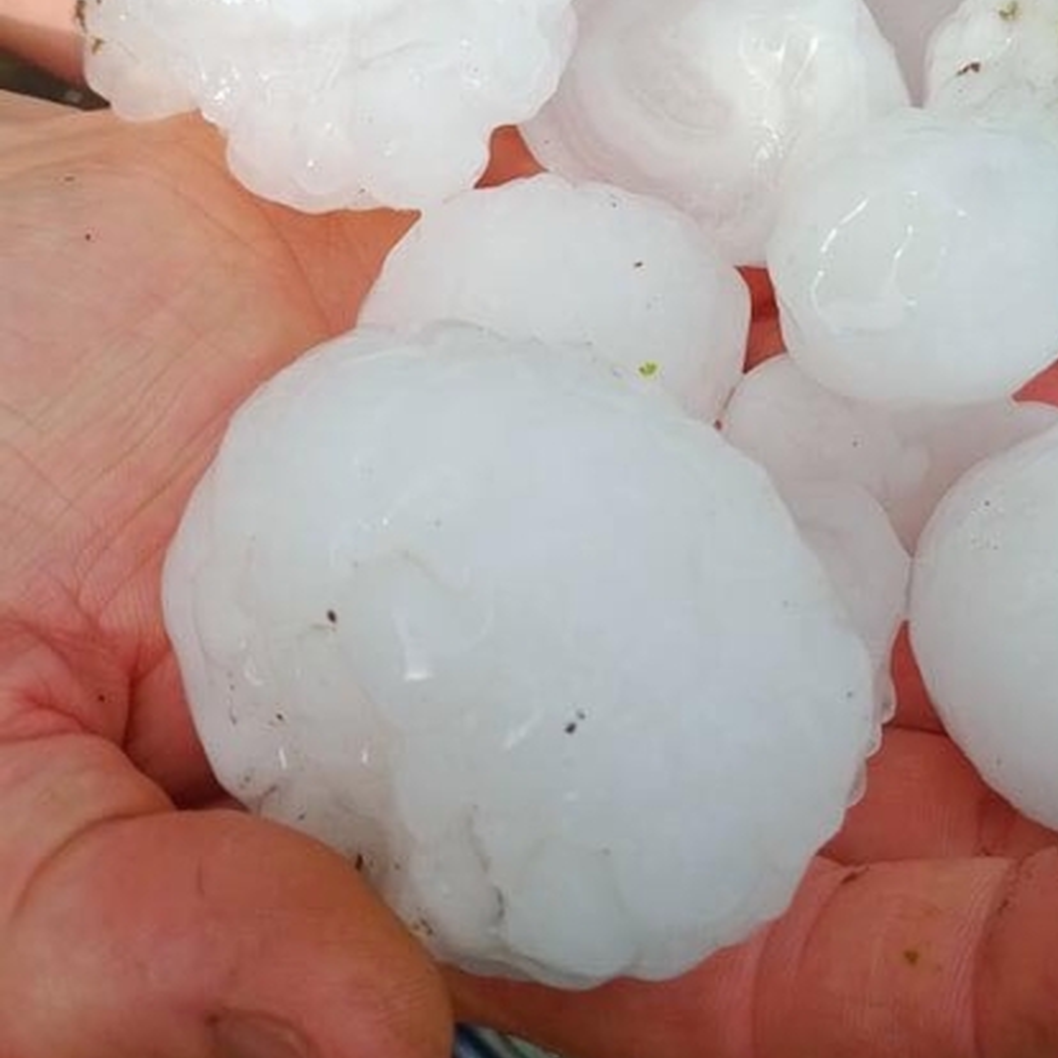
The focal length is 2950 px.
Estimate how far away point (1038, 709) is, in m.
0.25
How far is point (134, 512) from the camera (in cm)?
26.3
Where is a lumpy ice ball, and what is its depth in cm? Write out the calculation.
Position in the image: (520, 650)
Endpoints: (228, 440), (806, 859)
Size in pixels = sqrt((806 - 228)**2 + (859 - 440)**2) = 714 px
True size ~ 5.8 cm
Depth = focal length * true size / size in pixels = 2950 * 5.8 / 714 = 24.0 cm
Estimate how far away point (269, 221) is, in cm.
30.1
